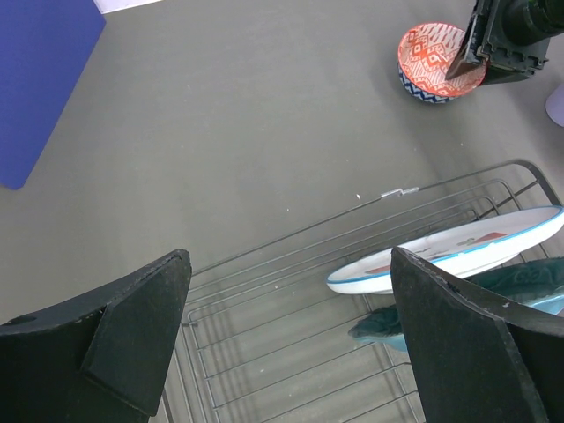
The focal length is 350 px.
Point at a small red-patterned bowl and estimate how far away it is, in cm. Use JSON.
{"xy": [428, 60], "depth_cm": 49.2}
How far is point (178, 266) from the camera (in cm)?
13.6
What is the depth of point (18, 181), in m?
0.428
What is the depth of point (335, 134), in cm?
47.2
